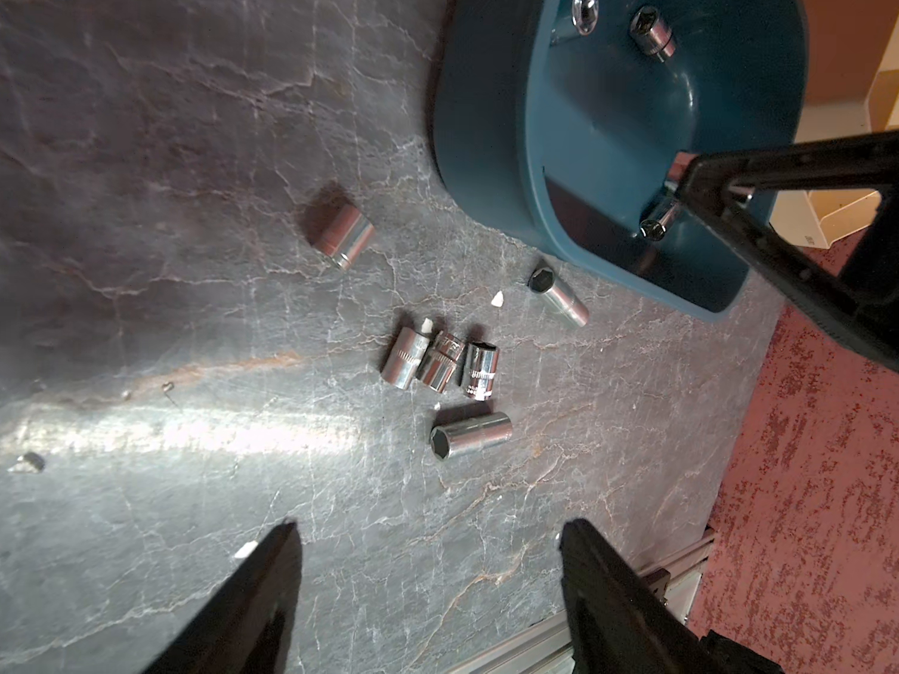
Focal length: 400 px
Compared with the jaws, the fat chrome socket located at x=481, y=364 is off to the right.
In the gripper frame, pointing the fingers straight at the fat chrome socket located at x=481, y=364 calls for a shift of 2.6 cm to the right and 2.6 cm down.
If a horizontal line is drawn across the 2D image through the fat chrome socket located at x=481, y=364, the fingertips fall below it.
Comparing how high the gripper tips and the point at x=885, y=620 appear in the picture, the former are higher.
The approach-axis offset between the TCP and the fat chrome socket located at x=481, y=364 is 10.9 cm.
